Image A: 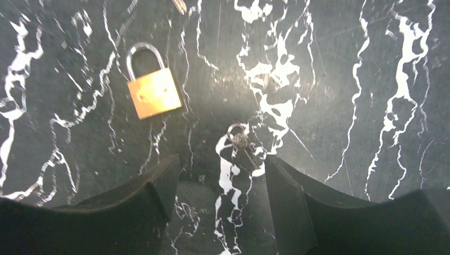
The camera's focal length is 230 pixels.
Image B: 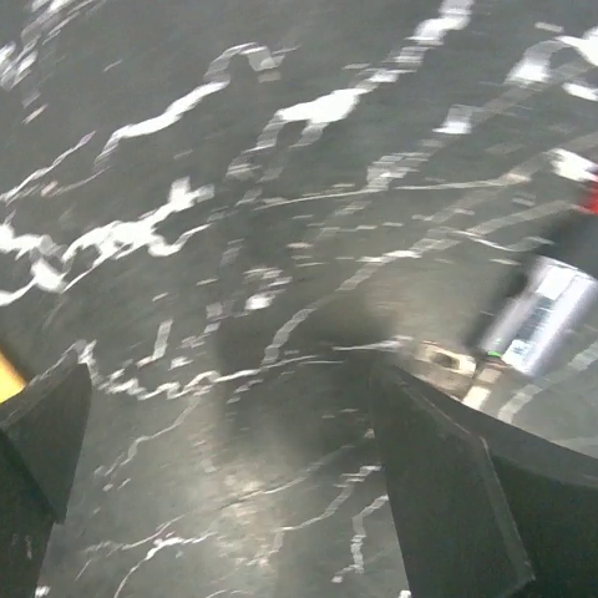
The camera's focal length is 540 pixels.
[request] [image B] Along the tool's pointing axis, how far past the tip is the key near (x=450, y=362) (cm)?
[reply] 3.3cm.
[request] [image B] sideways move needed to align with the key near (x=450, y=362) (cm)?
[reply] Right by 8.4cm.
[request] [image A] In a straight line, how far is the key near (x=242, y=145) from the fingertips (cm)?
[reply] 4.8cm.
